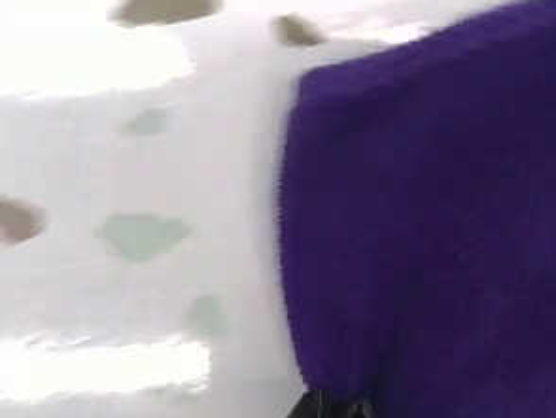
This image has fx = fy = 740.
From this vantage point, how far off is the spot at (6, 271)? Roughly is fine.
approximately 0.15 m
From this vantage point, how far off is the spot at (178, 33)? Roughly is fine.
approximately 0.14 m
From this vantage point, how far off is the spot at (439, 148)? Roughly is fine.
approximately 0.14 m
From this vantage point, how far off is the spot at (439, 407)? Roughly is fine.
approximately 0.15 m
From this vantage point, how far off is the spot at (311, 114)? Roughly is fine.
approximately 0.14 m
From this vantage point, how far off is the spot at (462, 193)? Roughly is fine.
approximately 0.14 m
